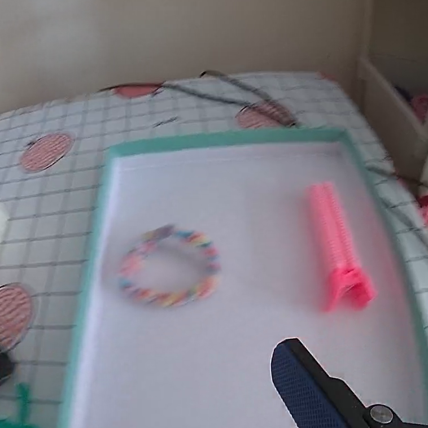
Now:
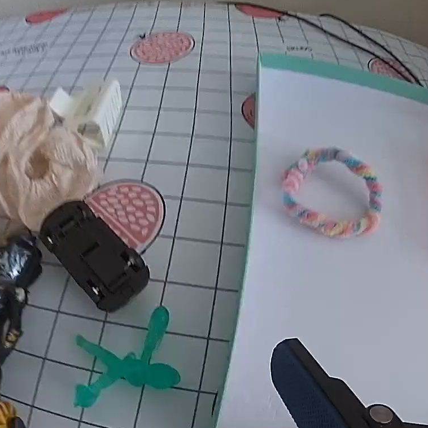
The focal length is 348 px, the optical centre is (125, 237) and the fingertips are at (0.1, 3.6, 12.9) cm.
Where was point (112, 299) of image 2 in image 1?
out of view
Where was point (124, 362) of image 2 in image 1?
[7, 425]
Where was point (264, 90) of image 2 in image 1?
[111, 182]
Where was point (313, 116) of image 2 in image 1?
[158, 195]
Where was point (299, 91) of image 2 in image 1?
[147, 173]
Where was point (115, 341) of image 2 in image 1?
[0, 410]
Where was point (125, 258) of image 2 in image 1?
out of view
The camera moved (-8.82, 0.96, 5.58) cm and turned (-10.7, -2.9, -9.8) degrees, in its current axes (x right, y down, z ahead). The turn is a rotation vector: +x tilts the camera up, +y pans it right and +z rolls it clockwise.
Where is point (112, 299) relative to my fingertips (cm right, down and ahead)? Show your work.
Same point in image 1: out of view, so can't triangulate
Depth ~ 17.5 cm
Right of the camera = (x - centre x) * depth / focal length = (112 - 125) * 17.5 / 348 = -0.7 cm
Down from the camera = (y - centre y) * depth / focal length = (299 - 237) * 17.5 / 348 = 3.1 cm
From the fingertips = (right, down, depth) - fingertips = (-0.7, 3.1, 17.5) - (0.1, 3.6, 12.9) = (-0.8, -0.5, 4.6) cm
Between the fingers? no
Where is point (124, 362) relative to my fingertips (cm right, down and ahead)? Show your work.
Same point in image 1: (7, 425)
Lens distortion: too large to triangulate
Depth ~ 17.8 cm
Right of the camera ~ 0.0 cm
Down from the camera ~ 6.7 cm
From the fingertips = (right, down, depth) - fingertips = (0.0, 6.7, 17.8) - (0.1, 3.6, 12.9) = (-0.1, 3.1, 4.9) cm
Between the fingers? no
